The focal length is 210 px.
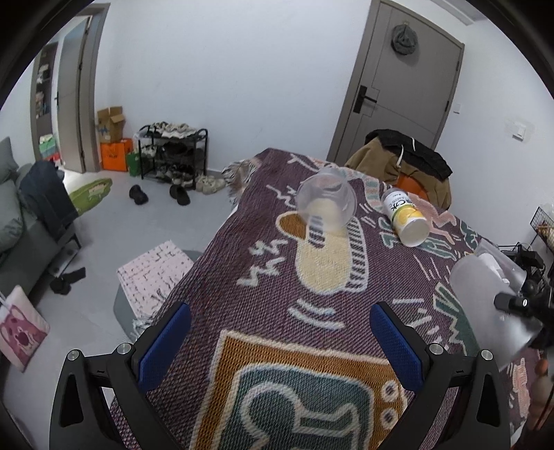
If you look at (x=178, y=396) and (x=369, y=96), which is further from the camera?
(x=369, y=96)

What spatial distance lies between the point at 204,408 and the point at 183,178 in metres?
1.781

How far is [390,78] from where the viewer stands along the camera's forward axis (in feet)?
3.568

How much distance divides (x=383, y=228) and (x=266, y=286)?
0.266 metres

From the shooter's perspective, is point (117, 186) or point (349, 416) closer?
point (349, 416)

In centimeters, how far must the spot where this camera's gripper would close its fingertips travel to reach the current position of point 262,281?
9.0

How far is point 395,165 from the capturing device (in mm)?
912

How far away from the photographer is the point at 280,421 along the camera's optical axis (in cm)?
11.7

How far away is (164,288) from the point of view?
0.504 metres

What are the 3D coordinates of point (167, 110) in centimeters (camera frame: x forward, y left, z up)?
(144.8, 99.3, 115.7)

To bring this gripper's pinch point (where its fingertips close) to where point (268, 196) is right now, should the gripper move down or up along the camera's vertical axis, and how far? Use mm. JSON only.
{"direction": "up", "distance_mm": 104}

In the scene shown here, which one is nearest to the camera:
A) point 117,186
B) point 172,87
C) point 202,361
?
point 202,361

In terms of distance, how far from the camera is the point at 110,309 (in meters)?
0.800

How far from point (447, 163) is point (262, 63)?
1592 mm

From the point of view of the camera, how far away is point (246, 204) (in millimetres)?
266

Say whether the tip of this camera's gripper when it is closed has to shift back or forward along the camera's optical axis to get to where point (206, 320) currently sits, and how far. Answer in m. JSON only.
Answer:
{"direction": "forward", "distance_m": 0.029}

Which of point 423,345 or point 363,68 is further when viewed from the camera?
point 363,68

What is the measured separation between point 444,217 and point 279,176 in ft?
1.496

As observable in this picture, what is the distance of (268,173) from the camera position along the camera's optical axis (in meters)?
0.393

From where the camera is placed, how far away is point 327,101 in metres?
1.321

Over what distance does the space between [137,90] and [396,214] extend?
2.268 metres

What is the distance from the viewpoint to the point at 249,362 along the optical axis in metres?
0.151

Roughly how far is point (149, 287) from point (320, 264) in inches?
18.77

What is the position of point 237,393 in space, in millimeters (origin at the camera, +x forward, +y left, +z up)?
(130, 31, -117)

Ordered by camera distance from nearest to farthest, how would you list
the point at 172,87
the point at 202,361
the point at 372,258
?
the point at 202,361, the point at 372,258, the point at 172,87

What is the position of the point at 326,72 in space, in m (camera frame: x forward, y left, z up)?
(1.166, -0.348, 1.227)

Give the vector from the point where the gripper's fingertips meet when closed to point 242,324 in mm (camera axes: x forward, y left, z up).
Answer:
(47, 32, -40)
